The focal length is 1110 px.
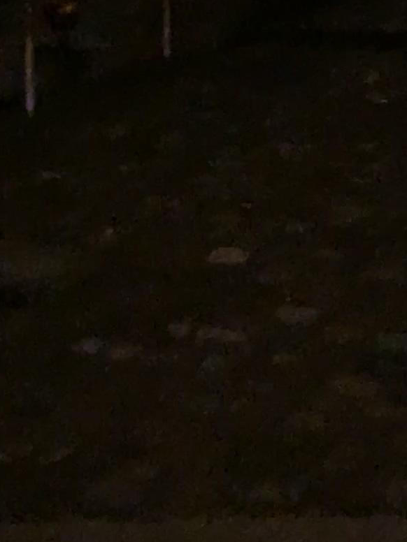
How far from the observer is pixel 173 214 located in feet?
9.87

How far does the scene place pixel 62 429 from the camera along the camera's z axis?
6.28ft

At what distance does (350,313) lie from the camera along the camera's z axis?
240cm

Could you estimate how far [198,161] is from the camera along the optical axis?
345 cm

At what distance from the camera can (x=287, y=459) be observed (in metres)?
1.81

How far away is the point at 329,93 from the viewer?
14.2 feet

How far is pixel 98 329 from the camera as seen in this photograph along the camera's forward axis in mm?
2345

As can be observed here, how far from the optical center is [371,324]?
7.70 feet

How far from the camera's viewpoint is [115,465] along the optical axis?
179 cm
